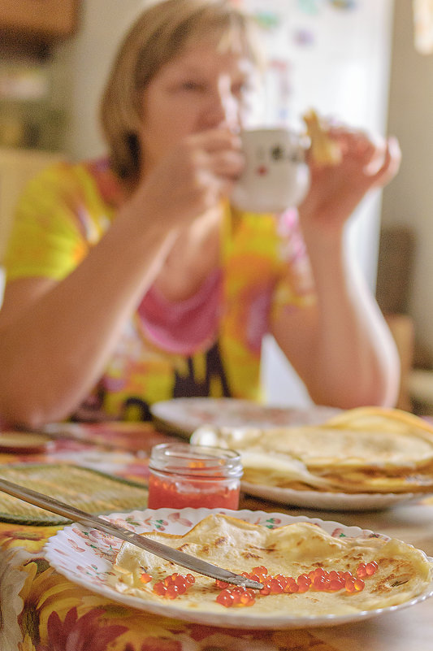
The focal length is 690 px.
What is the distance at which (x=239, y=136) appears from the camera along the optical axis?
1.10m

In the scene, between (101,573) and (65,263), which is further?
(65,263)

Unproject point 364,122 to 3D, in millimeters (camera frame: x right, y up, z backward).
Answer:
(622, 854, -2887)

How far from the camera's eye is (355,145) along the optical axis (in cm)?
131

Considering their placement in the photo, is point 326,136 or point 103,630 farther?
point 326,136

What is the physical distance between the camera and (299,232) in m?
1.57

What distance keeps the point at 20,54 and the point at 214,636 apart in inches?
127

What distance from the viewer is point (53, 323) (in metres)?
1.06

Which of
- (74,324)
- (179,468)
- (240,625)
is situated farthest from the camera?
(74,324)

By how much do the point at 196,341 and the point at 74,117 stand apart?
191 cm

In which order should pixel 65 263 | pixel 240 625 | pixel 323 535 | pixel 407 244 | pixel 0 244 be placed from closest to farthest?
pixel 240 625 → pixel 323 535 → pixel 65 263 → pixel 0 244 → pixel 407 244

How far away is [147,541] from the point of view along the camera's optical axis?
0.45m

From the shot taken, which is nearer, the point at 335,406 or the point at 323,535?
the point at 323,535

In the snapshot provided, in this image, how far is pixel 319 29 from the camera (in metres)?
2.71

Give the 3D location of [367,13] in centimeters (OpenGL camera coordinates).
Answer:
(62, 127, -280)

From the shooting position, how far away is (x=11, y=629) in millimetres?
480

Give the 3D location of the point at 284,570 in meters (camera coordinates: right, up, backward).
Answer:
(0.05, -0.16, -0.46)

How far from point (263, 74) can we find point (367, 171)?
1.28 ft

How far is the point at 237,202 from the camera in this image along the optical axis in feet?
3.85

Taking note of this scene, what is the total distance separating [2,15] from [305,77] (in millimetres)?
1227

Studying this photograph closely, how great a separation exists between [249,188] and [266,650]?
86cm

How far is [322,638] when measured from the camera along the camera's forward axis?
399 mm

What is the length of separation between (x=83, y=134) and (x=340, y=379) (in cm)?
198
